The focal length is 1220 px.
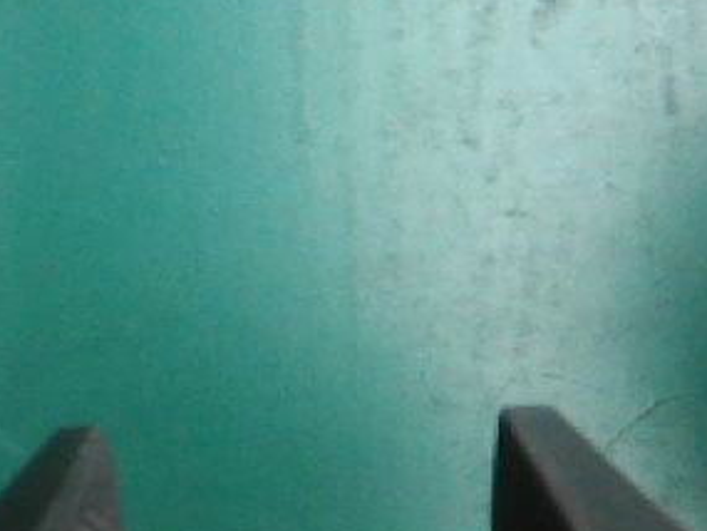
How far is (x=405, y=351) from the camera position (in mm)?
268

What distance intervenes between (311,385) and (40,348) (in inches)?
2.36

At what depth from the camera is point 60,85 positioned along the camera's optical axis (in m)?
0.27

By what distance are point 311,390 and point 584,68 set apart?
9.3 centimetres

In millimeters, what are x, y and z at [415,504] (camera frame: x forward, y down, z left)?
(265, 51, -13)

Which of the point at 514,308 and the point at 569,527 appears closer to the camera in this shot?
the point at 569,527

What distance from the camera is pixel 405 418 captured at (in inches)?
10.50

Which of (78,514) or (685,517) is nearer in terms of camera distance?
(78,514)

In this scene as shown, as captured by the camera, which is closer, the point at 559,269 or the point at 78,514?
the point at 78,514

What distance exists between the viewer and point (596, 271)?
269 mm

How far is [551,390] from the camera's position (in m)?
0.27

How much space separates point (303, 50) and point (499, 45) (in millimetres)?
44

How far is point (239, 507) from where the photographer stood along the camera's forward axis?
26.5cm

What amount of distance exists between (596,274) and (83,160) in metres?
0.12

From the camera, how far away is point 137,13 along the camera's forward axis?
10.79 inches

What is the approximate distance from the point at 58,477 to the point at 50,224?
0.568 feet

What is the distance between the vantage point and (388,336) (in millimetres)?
268

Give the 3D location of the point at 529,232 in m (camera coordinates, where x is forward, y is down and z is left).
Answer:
(0.270, -0.007, -0.038)

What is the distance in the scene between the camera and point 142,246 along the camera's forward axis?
0.27 meters

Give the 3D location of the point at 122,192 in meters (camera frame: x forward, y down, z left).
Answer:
(0.271, -0.016, 0.051)

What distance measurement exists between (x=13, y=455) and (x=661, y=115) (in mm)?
159
